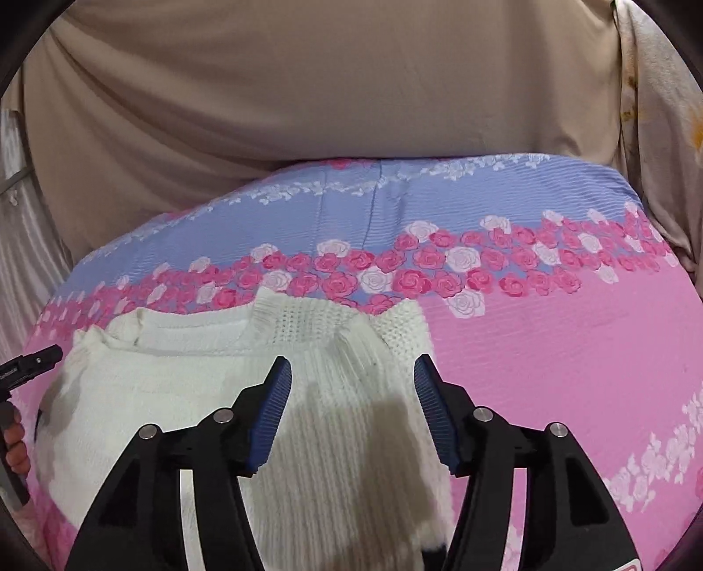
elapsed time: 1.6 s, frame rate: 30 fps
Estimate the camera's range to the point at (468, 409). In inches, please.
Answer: 3.2 inches
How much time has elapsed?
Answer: The elapsed time is 1.6 s.
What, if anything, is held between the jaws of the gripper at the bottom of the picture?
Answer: Nothing, the jaws are open
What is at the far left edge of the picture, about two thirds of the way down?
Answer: It is a hand with part of another black gripper.
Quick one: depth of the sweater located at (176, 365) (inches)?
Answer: 7.9 inches
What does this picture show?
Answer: A cream knitted garment lies on a bed or couch with a pink and blue rose-patterned cover, seen between the black fingers of a gripper, with another gripper at the left edge.
